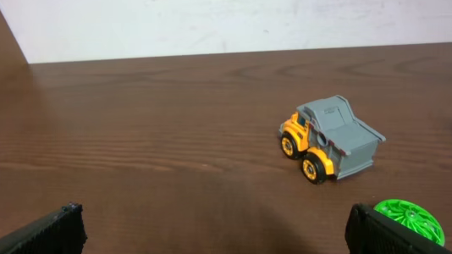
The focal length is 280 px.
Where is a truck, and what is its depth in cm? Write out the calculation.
Position in the image: (328, 139)
Edge pixels: (296, 109), (359, 171)
Size in the image = √((359 − 296)² + (171 − 109)²) = 88 px
Actual size ≈ 8.9 cm
Depth = focal length × actual size ÷ size in the image = 280 × 8.9 ÷ 88 = 28.3 cm
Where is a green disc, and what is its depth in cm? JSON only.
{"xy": [405, 212], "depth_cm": 23.3}
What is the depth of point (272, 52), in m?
0.583
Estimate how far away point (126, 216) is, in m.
0.289
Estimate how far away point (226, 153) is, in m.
0.351
